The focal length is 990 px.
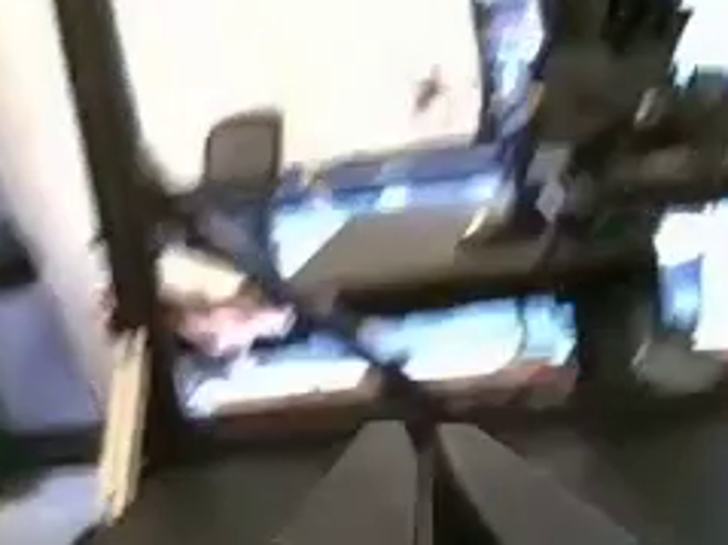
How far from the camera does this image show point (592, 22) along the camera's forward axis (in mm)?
597

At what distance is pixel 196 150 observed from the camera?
11.228ft

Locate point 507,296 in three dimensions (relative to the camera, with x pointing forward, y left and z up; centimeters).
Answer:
(113.6, -16.3, -2.9)

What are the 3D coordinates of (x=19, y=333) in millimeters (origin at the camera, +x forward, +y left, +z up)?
(3293, 1156, -206)

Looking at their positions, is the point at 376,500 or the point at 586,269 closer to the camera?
the point at 376,500

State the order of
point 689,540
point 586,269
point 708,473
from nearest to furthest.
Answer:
point 689,540 → point 708,473 → point 586,269

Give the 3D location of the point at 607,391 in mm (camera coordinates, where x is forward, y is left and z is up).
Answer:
(756, -186, -91)

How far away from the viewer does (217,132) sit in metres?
3.275

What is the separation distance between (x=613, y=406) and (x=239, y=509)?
0.294m

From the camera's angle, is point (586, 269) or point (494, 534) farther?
point (586, 269)

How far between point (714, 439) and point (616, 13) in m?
0.295

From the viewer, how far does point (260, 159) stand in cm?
317.7

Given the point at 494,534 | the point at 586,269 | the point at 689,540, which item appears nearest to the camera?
the point at 494,534

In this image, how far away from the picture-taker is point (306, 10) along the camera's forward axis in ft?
10.723

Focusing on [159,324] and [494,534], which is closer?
[494,534]

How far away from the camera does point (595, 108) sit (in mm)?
553

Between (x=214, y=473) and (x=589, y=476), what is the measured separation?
0.291 meters

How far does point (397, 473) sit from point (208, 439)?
2.433 ft

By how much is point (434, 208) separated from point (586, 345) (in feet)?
2.414

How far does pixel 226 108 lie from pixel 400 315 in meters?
2.313

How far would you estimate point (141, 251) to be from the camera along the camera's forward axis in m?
0.792

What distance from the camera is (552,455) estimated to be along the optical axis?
2.279ft

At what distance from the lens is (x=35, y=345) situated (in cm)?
337.3
